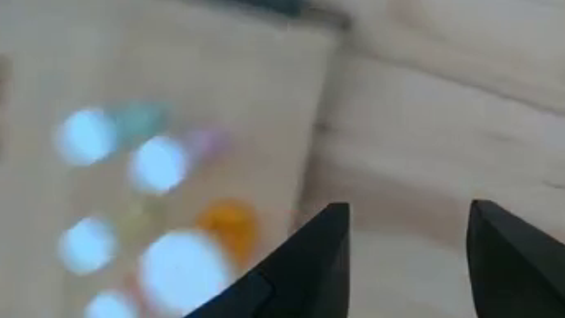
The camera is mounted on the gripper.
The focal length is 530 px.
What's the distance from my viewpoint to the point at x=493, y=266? Depth: 3.3 in.
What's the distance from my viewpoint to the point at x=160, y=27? Depth: 13.0 in.
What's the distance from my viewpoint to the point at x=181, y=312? Depth: 11.4 in.
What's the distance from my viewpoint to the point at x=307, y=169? Depth: 14.6 in.
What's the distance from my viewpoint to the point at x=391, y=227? Depth: 14.4 in.
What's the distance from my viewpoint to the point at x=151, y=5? Depth: 12.9 in.
